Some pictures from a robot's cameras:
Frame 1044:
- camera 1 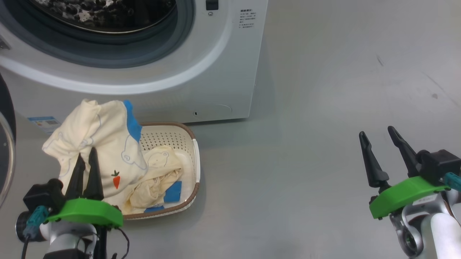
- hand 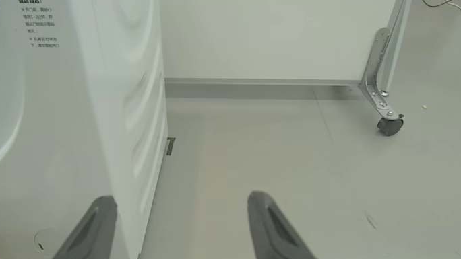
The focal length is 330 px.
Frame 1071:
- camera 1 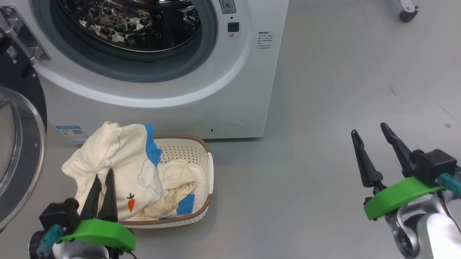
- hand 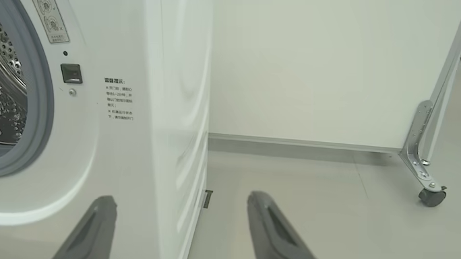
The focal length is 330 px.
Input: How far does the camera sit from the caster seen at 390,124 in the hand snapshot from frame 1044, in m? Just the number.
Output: 0.911
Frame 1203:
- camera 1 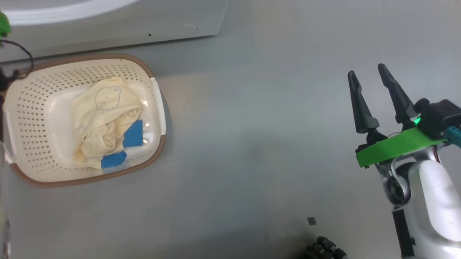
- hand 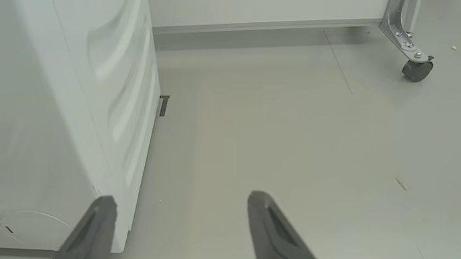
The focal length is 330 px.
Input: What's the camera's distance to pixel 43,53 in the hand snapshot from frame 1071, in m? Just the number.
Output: 0.343
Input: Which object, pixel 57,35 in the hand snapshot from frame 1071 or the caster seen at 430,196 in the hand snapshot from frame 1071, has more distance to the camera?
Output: caster seen at 430,196 in the hand snapshot from frame 1071
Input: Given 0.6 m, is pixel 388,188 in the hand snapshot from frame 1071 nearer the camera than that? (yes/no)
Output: no
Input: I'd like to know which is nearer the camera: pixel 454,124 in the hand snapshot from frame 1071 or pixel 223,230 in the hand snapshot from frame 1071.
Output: pixel 223,230 in the hand snapshot from frame 1071
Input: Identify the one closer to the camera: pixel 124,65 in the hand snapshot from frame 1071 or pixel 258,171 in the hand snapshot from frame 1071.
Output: pixel 124,65 in the hand snapshot from frame 1071
